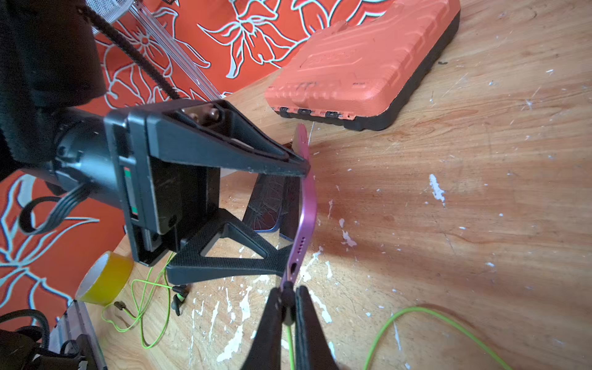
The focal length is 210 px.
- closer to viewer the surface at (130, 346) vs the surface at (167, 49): surface at (130, 346)
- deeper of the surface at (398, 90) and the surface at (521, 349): surface at (398, 90)
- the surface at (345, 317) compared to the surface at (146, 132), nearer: surface at (146, 132)
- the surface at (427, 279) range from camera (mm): 152
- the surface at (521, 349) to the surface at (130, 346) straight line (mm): 431
